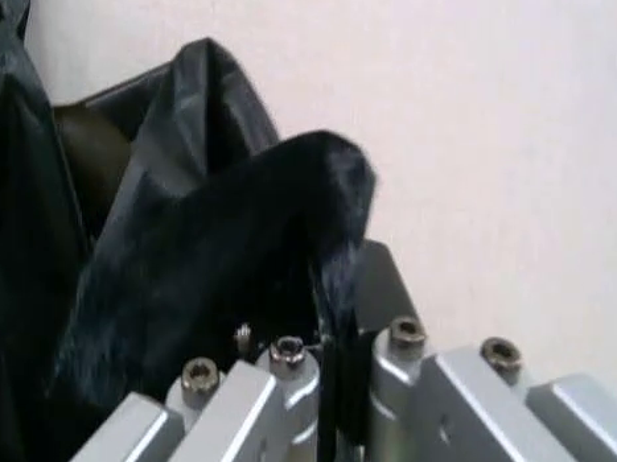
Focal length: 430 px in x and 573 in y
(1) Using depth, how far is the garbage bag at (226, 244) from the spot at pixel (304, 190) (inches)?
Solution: 0.8 in
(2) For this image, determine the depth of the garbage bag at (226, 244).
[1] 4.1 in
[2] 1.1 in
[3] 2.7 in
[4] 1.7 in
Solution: 1
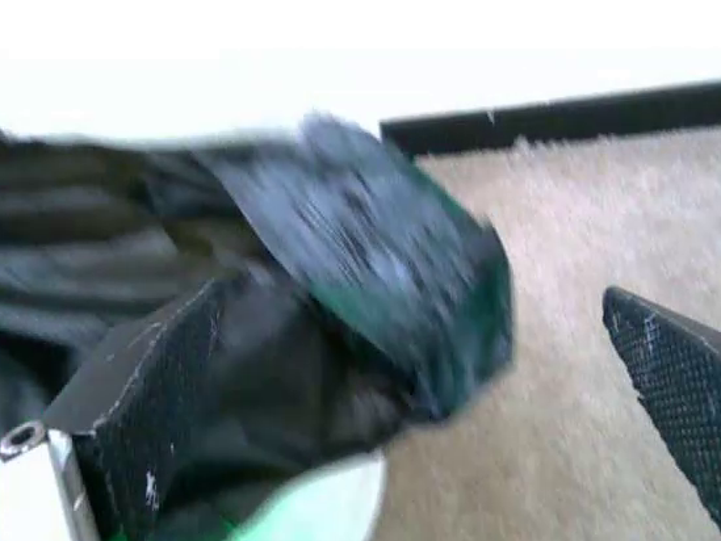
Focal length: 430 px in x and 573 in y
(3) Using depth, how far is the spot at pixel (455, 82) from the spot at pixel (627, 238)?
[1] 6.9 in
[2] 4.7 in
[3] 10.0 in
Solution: 3
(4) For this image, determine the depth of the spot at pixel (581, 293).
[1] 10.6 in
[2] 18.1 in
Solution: 2
